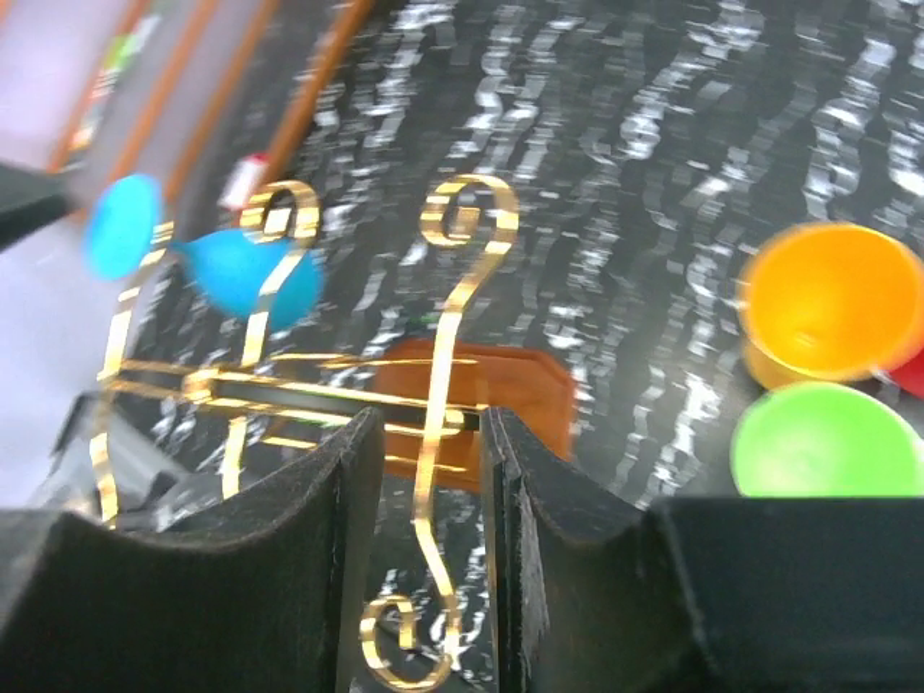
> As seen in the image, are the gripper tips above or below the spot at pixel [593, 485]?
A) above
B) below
A
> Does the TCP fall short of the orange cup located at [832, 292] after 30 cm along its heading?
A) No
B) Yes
A
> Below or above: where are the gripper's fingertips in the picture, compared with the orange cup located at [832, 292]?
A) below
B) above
A
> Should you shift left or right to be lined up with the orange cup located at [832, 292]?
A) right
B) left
A
